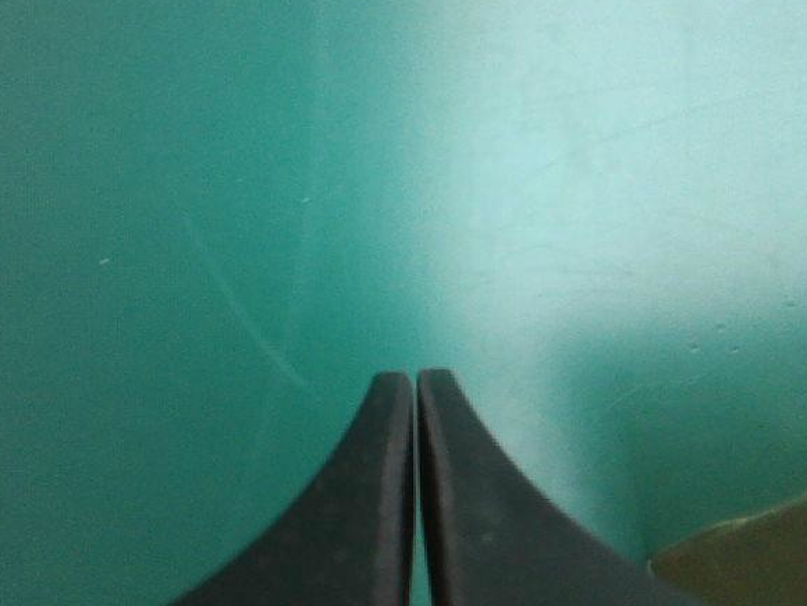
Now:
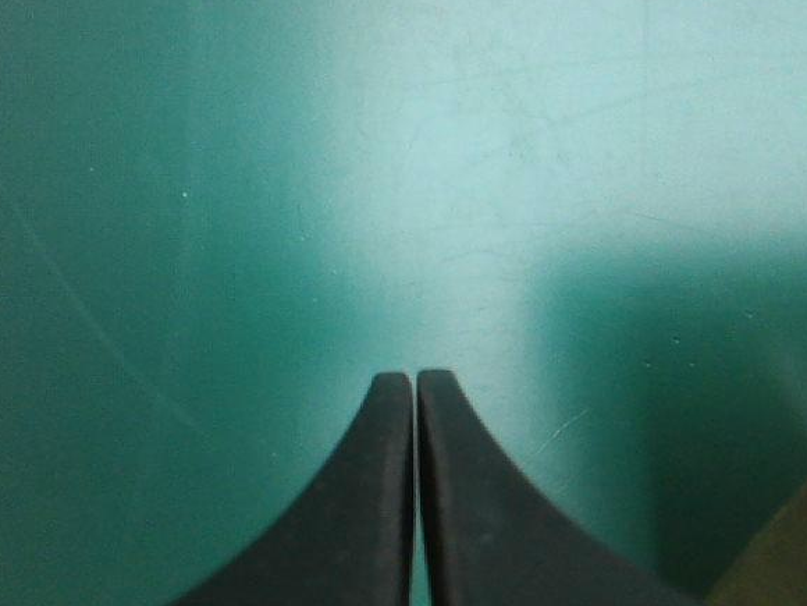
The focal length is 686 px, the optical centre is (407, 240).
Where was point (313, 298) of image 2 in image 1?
[401, 282]
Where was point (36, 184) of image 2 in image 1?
[196, 190]
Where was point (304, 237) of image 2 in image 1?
[394, 232]
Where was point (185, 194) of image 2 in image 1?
[303, 198]
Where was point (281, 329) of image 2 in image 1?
[375, 307]
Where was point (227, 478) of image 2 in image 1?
[331, 427]
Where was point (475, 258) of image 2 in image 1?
[537, 251]
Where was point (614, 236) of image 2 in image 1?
[662, 234]
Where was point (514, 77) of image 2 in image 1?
[569, 101]
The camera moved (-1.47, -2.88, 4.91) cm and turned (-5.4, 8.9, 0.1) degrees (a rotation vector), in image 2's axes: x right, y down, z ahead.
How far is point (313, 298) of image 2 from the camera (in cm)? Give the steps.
Same point in image 1: (401, 282)
Lens distortion: small
Corrected for the turn = (401, 282) rotated by (5.4, -8.9, -0.1) degrees = (293, 217)
Parallax in y = 217 - 298 = -81 px
Pixels from centre = 217 - 240 = -23 px
Depth = (focal length * move down - pixels from centre * move ahead) / parallax = (686 * (-2.88) - (-23) * 4.91) / (-81) = (-1975.68 - (-112.93)) / (-81) = -1862.75 / (-81) = 23.0 cm
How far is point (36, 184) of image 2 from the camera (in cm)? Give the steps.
Same point in image 1: (196, 190)
Lens distortion: small
Corrected for the turn = (196, 190) rotated by (5.4, -8.9, -0.1) degrees = (69, 119)
Parallax in y = 119 - 184 = -65 px
Pixels from centre = 119 - 240 = -121 px
Depth = (focal length * move down - pixels from centre * move ahead) / parallax = (686 * (-2.88) - (-121) * 4.91) / (-65) = (-1975.68 - (-594.11)) / (-65) = -1381.57 / (-65) = 21.3 cm
